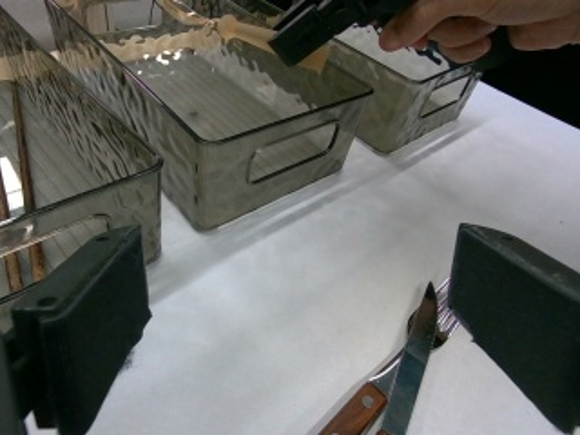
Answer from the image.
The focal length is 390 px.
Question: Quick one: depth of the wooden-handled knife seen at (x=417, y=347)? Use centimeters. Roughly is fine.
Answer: 23 centimeters.

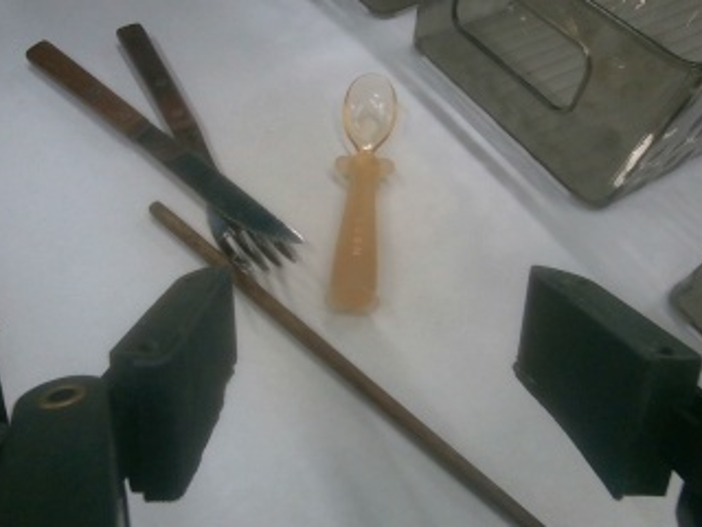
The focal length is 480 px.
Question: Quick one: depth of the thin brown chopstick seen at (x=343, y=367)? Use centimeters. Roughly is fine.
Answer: 18 centimeters.

